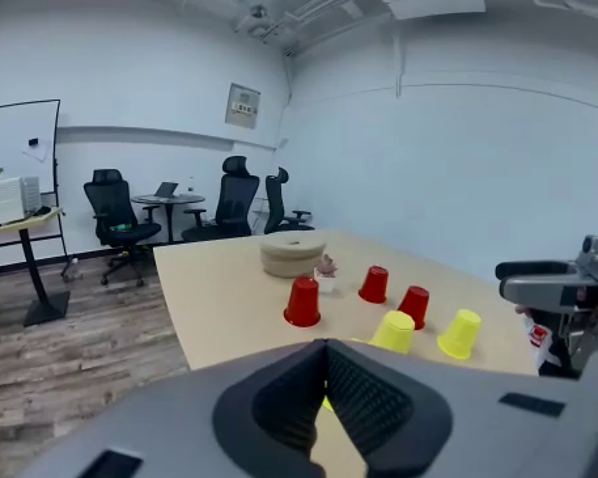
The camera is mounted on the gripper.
### Find the real distance, not the image one, between point (278, 330) and point (238, 197).
A) 419 centimeters
B) 179 centimeters
C) 274 centimeters
D) 640 centimeters
B

### Between point (238, 197) and point (278, 330), which is nearer the lens?
A) point (238, 197)
B) point (278, 330)
B

### Tell me how far into the scene point (229, 339) sits, measured from the camera.
A) 8 centimeters
B) 19 centimeters
C) 12 centimeters
D) 30 centimeters
D

### Report the point-to-point distance between point (185, 153) and point (436, 92).
A) 1013 centimeters
B) 1937 centimeters
C) 530 centimeters
D) 277 centimeters
D

### If you stretched a string from point (246, 296) straight to point (329, 294), how long would it be?
A) 20 centimeters
B) 33 centimeters
A

### How far from the camera would you say point (436, 92) is?
A) 126 centimeters
B) 59 centimeters
A

